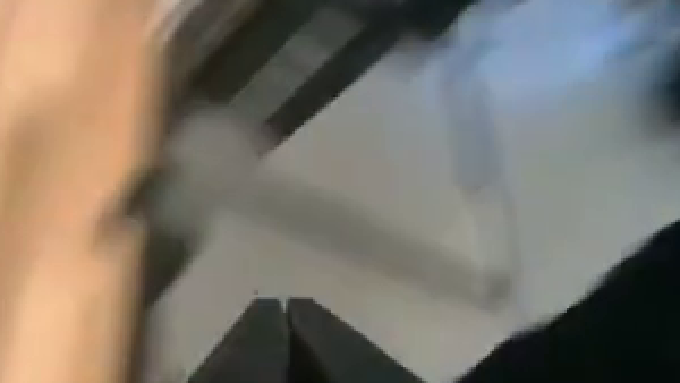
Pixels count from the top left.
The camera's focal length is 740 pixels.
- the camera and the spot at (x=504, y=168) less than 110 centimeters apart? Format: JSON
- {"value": false}
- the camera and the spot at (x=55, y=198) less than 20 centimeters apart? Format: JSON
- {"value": false}
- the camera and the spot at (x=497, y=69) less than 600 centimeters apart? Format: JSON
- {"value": true}
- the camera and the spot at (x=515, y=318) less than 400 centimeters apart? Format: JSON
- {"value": true}
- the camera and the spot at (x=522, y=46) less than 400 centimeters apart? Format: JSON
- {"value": true}
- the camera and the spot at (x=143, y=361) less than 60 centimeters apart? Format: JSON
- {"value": true}
